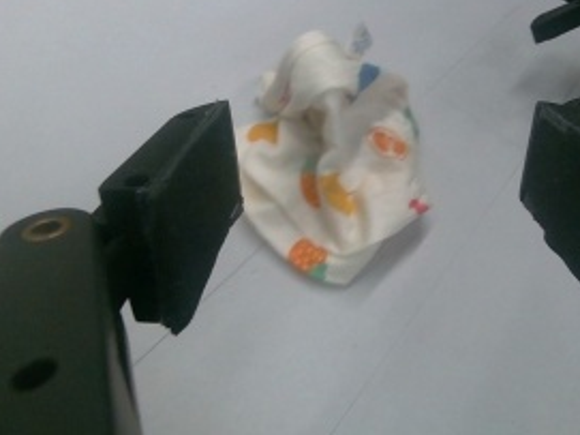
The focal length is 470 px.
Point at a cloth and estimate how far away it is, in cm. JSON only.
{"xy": [328, 157], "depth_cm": 25.5}
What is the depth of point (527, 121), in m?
0.38
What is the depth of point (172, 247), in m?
0.08
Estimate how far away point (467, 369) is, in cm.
24.7
